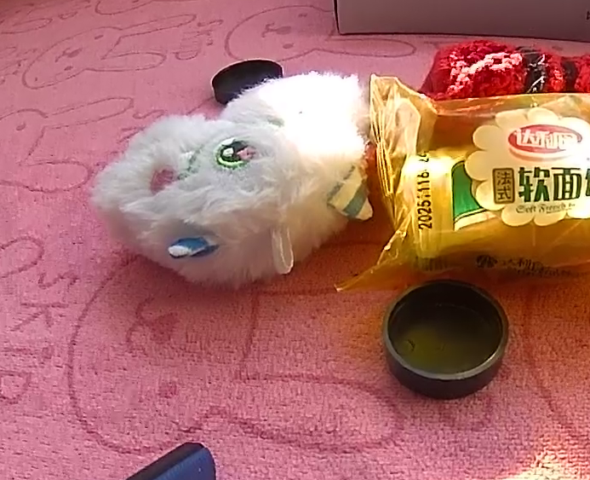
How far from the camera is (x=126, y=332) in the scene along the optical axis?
0.19 meters

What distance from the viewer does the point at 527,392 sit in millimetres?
156

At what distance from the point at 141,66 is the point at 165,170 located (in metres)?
0.17

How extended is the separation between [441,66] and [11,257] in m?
0.17

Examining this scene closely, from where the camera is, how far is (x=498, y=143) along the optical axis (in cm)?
15.2

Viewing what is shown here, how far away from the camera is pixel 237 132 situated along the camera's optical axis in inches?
7.40

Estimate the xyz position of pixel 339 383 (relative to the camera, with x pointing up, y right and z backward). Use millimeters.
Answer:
(-38, 11, -167)

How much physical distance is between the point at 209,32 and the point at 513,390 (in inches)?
10.79

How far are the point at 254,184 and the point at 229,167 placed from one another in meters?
0.01

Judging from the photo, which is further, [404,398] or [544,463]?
[404,398]

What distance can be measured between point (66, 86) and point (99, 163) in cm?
9.6

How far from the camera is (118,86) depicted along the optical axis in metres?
0.32

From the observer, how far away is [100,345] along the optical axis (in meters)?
0.19

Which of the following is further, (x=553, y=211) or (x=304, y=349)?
(x=304, y=349)

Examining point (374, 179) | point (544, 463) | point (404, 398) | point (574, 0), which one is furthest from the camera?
point (574, 0)

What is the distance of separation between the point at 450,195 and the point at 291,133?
2.11 inches

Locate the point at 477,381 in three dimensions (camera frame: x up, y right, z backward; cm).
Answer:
(-3.6, 4.5, -15.3)

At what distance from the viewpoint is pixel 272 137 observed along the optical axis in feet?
0.59

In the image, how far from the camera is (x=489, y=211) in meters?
0.15

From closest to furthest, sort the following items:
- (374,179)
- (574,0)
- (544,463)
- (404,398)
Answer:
(544,463)
(404,398)
(374,179)
(574,0)

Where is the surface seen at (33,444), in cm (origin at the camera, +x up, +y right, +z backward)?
(-5.6, -7.8, -16.7)

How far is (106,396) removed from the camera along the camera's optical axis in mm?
176

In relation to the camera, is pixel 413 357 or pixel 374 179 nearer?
pixel 413 357
